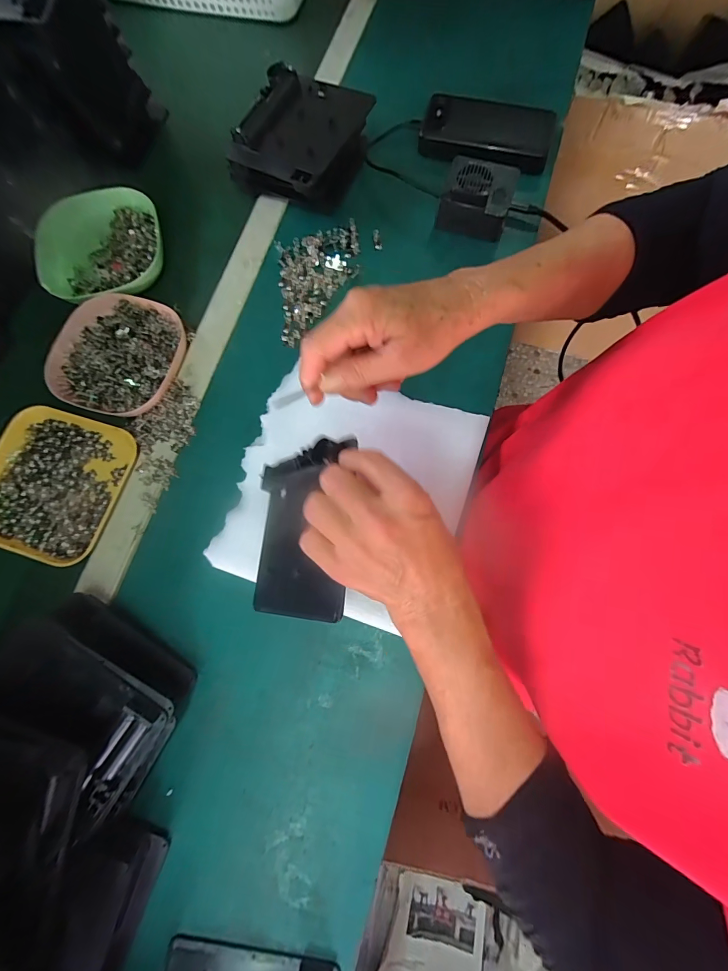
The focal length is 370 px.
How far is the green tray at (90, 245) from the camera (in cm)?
43.1
